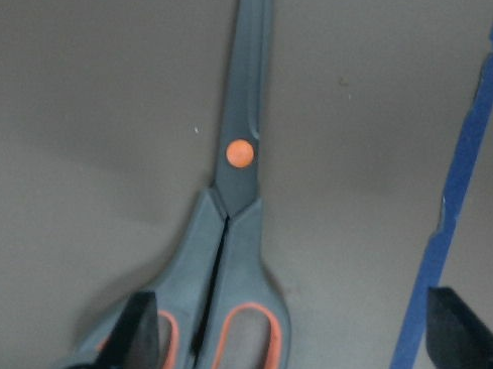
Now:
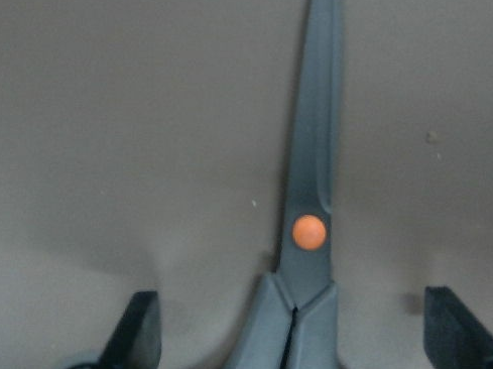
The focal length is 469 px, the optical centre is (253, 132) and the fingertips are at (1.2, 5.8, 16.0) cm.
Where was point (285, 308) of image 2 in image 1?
[219, 216]
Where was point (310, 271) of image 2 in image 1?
[240, 186]
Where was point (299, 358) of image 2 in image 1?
[229, 257]
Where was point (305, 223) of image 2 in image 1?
[237, 146]
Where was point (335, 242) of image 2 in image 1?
[261, 162]
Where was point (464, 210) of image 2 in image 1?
[369, 140]
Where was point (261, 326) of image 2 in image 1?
[199, 229]
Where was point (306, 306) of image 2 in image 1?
[236, 215]
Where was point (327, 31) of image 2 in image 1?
out of view
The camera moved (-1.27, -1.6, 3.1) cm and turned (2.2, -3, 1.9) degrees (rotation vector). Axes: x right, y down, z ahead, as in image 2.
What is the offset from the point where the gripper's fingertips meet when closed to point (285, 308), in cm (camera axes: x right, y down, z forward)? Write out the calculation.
Match in image 1: (219, 216)
Lens distortion: small
With the camera's turn undone = (219, 216) rotated by (-2.2, 3, -1.9) degrees = (247, 235)
Disparity in y = 235 - 308 = -73 px
Pixels from centre = 235 - 132 = 103 px
Depth = (focal length * move down - pixels from centre * move ahead) / disparity = (469 * (-1.6) - 103 * 3.1) / (-73) = (-750.4 - 319.3) / (-73) = -1069.7 / (-73) = 14.7 cm
Right of the camera = (x - centre x) * depth / focal length = (285 - 253) * 14.7 / 469 = 1.0 cm
Down from the camera = (y - centre y) * depth / focal length = (308 - 132) * 14.7 / 469 = 5.5 cm
From the fingertips = (right, down, depth) - fingertips = (1.0, 5.5, 14.7) - (1.2, 5.8, 16.0) = (-0.2, -0.3, -1.3) cm
If I closed now, would that point be between the fingertips? yes
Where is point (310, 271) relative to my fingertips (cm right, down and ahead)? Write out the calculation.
Match in image 1: (240, 186)
Lens distortion: small
With the camera's turn undone = (240, 186) rotated by (-2.2, 3, -1.9) degrees = (267, 204)
Disparity in y = 204 - 271 = -67 px
Pixels from centre = 204 - 132 = 72 px
Depth = (focal length * move down - pixels from centre * move ahead) / disparity = (469 * (-1.6) - 72 * 3.1) / (-67) = (-750.4 - 223.2) / (-67) = -973.6 / (-67) = 14.5 cm
Right of the camera = (x - centre x) * depth / focal length = (310 - 253) * 14.5 / 469 = 1.8 cm
Down from the camera = (y - centre y) * depth / focal length = (271 - 132) * 14.5 / 469 = 4.3 cm
From the fingertips = (right, down, depth) - fingertips = (1.8, 4.3, 14.5) - (1.2, 5.8, 16.0) = (0.6, -1.5, -1.5) cm
If I closed now, would that point be between the fingertips? maybe
